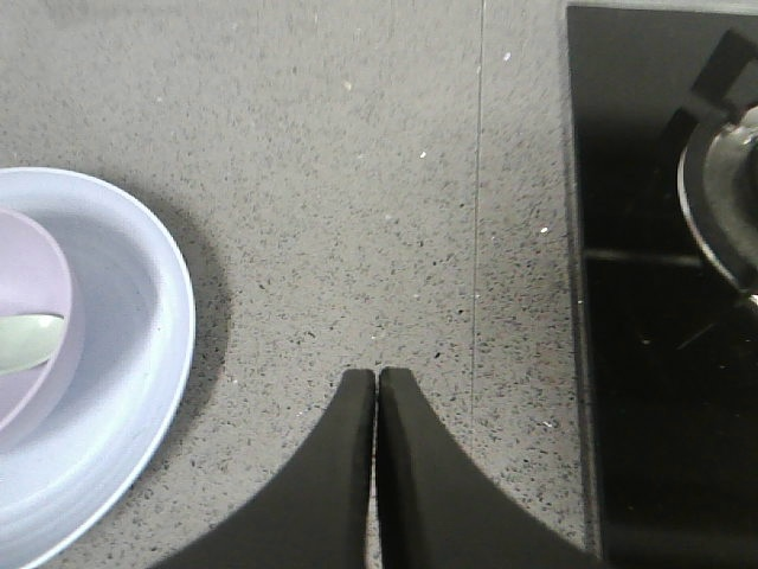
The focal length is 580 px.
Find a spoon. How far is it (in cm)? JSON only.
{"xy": [30, 337], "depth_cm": 30.3}
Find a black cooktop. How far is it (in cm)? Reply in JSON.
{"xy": [672, 337], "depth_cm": 31.0}
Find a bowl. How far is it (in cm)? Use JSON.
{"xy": [38, 283], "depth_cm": 31.4}
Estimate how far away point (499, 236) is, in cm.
34.4
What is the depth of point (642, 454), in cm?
28.2
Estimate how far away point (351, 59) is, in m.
0.421
